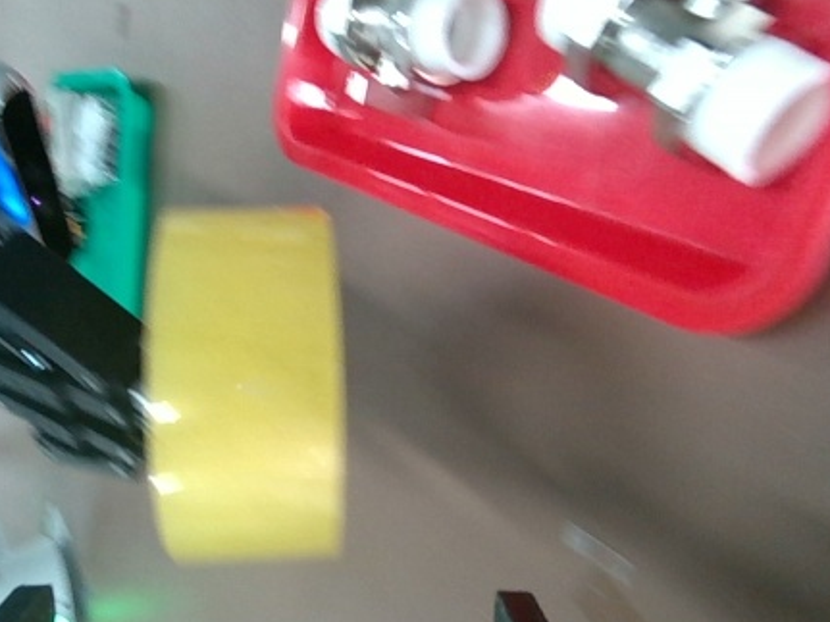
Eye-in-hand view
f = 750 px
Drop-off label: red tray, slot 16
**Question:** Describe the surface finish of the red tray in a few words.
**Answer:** Smooth and glossy

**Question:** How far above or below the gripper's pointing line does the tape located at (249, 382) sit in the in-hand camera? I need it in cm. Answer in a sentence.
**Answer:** You need 4.2cm up.

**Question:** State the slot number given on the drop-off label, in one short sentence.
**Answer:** The label gives slot 16.

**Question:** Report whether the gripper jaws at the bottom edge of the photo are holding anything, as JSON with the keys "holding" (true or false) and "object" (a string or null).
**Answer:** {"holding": false, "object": null}

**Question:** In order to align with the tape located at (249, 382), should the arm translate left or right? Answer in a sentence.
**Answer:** That's left.

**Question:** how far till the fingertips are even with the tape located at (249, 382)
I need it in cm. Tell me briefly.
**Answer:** Looks like 4.6cm.

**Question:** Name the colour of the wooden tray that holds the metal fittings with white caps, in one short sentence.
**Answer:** The tray isn't wooden; it looks like shiny red plastic.

